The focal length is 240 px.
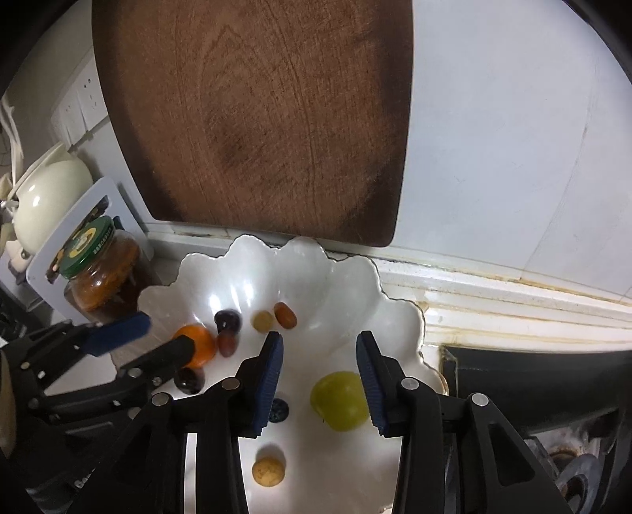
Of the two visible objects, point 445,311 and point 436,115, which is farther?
point 445,311

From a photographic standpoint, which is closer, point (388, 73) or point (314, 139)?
point (388, 73)

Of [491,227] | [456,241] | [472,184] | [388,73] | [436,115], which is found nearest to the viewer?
[388,73]

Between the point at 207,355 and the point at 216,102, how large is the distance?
8.31 inches

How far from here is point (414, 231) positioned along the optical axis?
0.668 feet

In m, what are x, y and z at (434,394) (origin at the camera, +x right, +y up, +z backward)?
(0.039, -0.042, -0.068)

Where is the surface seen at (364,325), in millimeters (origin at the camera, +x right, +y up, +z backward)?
(40, -48, -212)

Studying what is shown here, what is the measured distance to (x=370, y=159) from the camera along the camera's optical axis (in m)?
0.131

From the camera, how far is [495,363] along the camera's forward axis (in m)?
0.190

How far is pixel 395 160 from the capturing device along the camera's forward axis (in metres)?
0.125

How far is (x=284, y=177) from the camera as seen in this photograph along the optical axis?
6.22 inches

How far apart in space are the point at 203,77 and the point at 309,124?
8.3 centimetres

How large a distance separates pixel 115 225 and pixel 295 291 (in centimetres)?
25.7

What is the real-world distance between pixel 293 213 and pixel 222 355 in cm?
15.3

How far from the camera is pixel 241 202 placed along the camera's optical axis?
0.612 ft

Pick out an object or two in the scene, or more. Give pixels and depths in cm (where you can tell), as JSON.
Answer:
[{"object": "brown wooden cutting board", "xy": [257, 111], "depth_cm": 12.4}, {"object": "cream teapot", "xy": [44, 198]}, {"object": "white scalloped plate", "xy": [352, 285], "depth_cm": 21.7}, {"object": "green-lidded jar", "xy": [101, 273]}, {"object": "dark red date", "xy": [228, 344], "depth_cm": 21.8}, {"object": "orange fruit", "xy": [198, 344]}]

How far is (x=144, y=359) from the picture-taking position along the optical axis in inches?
3.68

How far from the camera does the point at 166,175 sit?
0.182m
